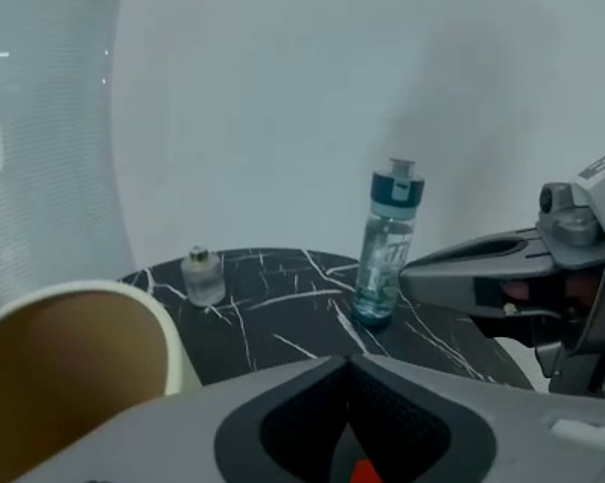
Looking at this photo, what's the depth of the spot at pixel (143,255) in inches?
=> About 47.1 in
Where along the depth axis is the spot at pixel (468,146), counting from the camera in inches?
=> About 15.9 in
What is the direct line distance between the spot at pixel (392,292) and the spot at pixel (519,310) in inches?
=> About 9.7 in
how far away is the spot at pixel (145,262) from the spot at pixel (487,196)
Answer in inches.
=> About 60.4 in
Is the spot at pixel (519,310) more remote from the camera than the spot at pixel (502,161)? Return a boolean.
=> False
